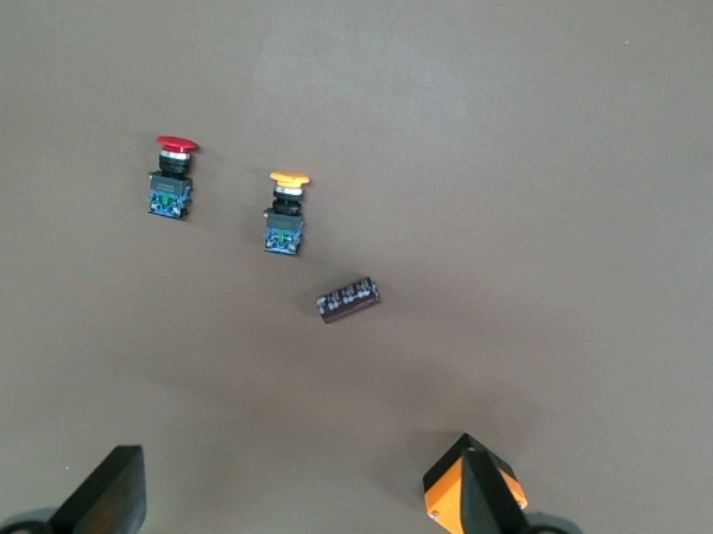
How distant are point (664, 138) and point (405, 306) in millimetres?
304

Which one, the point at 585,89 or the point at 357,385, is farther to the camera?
the point at 357,385

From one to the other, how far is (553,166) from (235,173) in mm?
322

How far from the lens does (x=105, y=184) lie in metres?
0.562

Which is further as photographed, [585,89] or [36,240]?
[36,240]

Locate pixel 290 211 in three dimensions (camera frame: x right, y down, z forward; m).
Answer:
(-0.065, -0.055, 0.536)

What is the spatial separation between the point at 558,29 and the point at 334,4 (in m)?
0.216

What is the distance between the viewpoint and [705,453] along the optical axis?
0.598m

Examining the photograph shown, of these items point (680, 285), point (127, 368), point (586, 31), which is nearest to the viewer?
point (586, 31)

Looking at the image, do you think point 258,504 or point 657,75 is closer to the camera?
point 657,75

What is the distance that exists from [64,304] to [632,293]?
0.612m

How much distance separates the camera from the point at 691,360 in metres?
0.577

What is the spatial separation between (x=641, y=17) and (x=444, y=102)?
0.648 ft

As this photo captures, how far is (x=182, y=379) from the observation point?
60.3cm

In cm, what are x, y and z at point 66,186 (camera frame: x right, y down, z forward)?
(-30.9, -8.6, 56.3)

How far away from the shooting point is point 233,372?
1.966ft

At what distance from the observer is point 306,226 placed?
0.563 metres

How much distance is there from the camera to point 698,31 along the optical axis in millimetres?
511

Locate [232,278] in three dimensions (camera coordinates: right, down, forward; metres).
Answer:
(-0.134, 0.012, 0.577)

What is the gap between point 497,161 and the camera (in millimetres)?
542

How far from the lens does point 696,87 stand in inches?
20.53

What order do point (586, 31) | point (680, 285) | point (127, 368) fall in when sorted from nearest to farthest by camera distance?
point (586, 31) < point (680, 285) < point (127, 368)

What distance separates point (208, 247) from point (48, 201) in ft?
0.591
